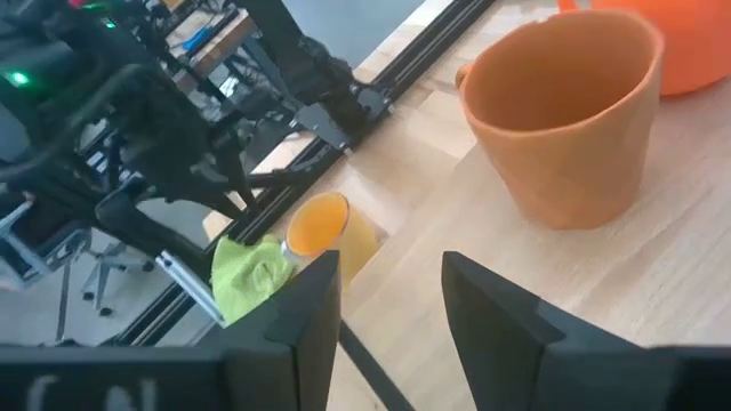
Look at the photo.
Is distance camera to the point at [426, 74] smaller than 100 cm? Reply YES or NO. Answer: YES
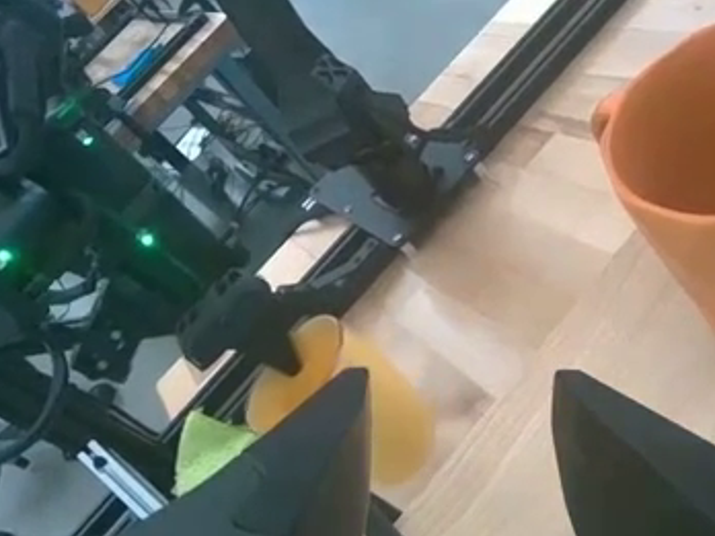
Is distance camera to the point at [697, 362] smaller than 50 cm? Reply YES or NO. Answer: YES
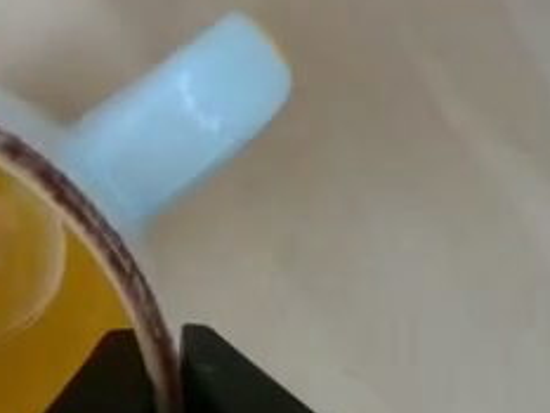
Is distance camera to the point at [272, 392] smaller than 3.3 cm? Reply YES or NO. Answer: NO
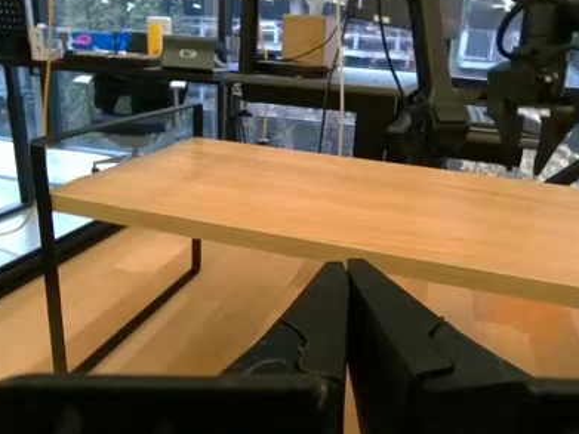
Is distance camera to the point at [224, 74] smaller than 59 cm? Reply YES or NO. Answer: NO
